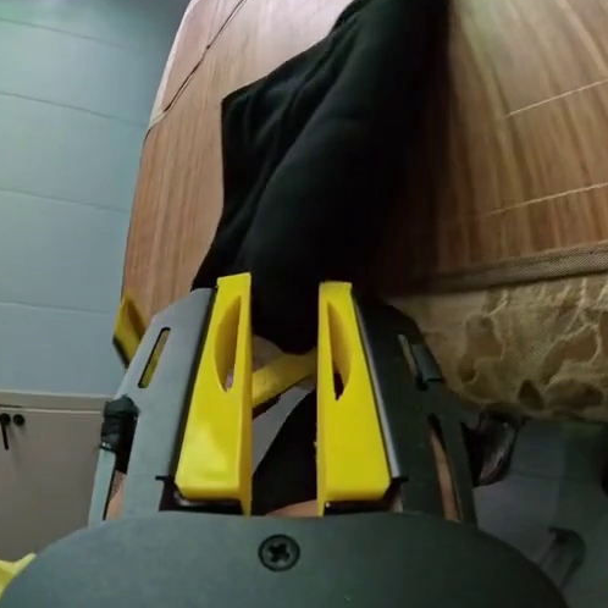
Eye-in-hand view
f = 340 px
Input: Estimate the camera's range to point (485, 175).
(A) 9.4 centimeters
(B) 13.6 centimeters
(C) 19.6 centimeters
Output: C
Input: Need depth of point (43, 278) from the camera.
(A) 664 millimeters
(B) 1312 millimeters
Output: B
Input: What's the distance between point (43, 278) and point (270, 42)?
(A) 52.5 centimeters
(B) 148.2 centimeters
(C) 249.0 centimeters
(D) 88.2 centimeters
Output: B
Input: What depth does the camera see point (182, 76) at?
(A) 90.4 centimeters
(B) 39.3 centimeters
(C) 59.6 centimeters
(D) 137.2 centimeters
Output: A
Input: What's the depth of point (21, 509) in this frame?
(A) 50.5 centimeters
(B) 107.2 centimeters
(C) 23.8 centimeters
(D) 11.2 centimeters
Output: B
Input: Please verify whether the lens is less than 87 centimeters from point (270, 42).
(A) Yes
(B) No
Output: A
